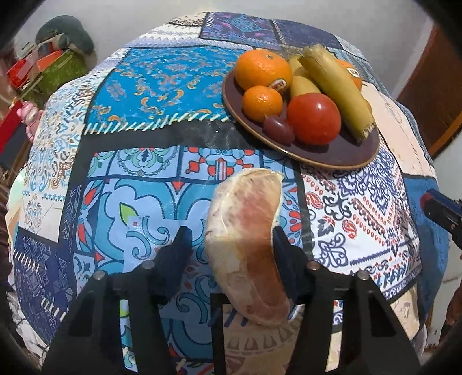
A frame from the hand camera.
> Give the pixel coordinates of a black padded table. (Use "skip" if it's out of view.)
skip
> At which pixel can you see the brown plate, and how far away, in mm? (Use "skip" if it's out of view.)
346,156, 143 mm
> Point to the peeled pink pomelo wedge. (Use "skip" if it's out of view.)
248,245
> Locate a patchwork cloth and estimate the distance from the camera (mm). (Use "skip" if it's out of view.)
150,86, 178 mm
